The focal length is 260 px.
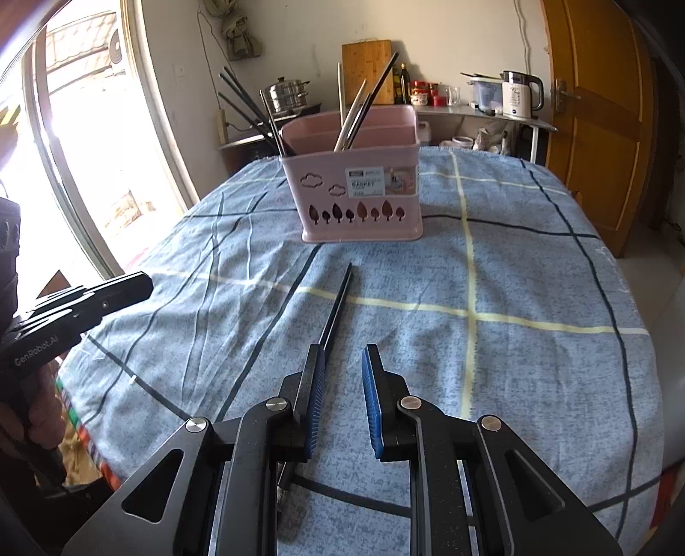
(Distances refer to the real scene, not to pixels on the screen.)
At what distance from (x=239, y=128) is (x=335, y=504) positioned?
190.5cm

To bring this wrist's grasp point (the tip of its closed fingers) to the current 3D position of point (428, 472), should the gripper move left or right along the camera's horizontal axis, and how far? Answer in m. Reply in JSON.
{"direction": "right", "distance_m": 0.020}

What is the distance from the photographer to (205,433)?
2.46 inches

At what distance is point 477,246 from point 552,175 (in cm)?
36.9

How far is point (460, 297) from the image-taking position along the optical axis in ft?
0.700

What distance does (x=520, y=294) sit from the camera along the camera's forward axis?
0.201 m

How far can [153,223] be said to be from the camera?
8.467ft

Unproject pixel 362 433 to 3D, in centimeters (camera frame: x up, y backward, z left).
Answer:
(-9.5, -15.2, -1.4)

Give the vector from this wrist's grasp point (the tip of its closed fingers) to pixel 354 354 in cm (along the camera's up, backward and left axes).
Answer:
(-1.5, -6.8, -0.9)

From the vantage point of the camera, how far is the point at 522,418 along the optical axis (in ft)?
0.427

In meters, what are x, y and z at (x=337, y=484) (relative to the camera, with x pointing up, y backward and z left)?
(-0.122, -0.129, 0.002)

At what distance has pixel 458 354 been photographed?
7.01 inches

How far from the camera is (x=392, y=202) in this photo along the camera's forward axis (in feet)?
0.875

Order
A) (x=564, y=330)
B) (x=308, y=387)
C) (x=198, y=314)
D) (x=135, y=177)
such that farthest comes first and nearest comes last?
1. (x=135, y=177)
2. (x=198, y=314)
3. (x=564, y=330)
4. (x=308, y=387)

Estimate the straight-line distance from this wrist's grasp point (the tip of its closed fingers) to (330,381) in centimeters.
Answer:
6.4

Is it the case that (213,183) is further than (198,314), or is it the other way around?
(213,183)

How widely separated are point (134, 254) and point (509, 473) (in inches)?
119.58

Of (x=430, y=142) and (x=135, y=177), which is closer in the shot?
(x=430, y=142)

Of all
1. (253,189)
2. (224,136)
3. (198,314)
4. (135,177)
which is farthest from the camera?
(135,177)

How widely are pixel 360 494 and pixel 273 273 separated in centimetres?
22.9

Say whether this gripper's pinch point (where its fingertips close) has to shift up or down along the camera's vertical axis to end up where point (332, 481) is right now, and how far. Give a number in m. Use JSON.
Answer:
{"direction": "down", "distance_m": 0.084}

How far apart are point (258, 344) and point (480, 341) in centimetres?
18.5

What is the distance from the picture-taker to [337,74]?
4.146ft

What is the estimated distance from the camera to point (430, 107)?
1.058 metres

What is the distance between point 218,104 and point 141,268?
4.699 ft

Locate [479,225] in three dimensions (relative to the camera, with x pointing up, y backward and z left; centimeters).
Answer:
(7.6, -28.5, -17.0)

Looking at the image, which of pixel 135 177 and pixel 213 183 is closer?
pixel 213 183
